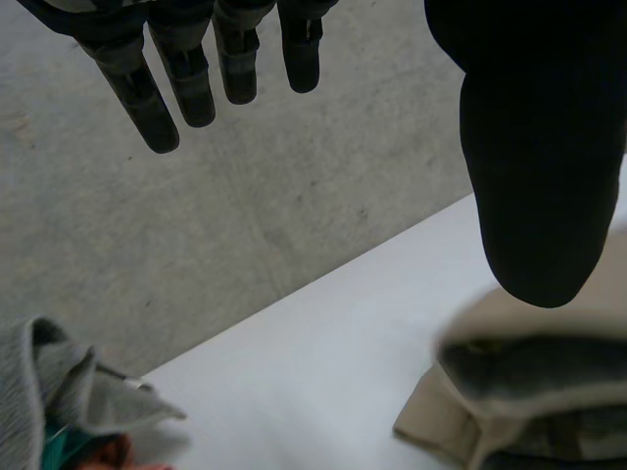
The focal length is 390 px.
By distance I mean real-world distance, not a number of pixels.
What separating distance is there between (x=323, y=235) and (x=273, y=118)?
0.759 feet

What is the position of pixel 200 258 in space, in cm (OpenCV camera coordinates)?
(-19.0, 3.4, 64.0)

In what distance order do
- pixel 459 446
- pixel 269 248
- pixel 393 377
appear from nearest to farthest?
pixel 459 446 < pixel 393 377 < pixel 269 248

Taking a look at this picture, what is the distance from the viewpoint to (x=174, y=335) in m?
0.629

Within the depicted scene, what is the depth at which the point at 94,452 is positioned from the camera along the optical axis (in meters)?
0.318

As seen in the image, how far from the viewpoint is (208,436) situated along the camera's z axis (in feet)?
1.257

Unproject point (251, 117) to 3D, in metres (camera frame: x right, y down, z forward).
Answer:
(-0.109, -0.210, 0.664)

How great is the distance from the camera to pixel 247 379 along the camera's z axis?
0.462 m

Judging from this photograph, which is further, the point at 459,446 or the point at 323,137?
the point at 323,137

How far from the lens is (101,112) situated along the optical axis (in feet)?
1.860

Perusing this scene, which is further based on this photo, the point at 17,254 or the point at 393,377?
the point at 17,254

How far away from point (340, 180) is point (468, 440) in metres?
0.545

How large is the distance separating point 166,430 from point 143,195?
0.345 metres

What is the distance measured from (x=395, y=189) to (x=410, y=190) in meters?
0.041

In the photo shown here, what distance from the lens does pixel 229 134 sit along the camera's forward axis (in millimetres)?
650

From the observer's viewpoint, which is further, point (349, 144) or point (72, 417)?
point (349, 144)

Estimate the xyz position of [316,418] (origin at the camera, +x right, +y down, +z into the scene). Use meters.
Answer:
(0.002, 0.163, 0.347)

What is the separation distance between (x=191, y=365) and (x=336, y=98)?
53.4 cm

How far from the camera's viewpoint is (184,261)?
62.9 cm

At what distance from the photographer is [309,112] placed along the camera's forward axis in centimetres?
70.9

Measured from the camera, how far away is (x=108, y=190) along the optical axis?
57.6 cm

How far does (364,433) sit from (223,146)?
49.8 centimetres

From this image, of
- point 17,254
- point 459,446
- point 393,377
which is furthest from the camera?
point 17,254
